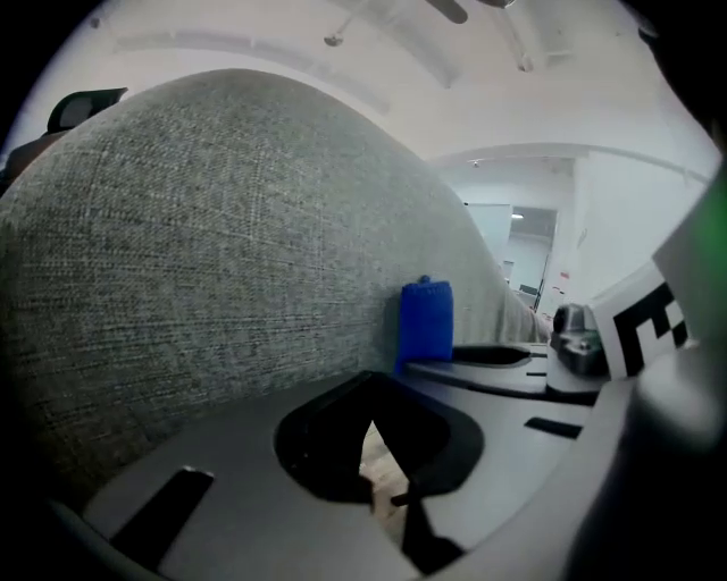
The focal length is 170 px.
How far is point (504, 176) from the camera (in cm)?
245.9
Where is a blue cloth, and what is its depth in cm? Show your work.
Pixel: (427, 303)
Opposite edges: (398, 323), (452, 326)
Size in pixels = sqrt((452 - 398)**2 + (326 - 323)**2) = 54 px
True size ~ 4.3 cm
Distance from the camera = focal length * true size / size in pixels = 170 * 4.3 / 54 = 13.5 cm
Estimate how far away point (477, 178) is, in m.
2.931
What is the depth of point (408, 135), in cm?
216.5
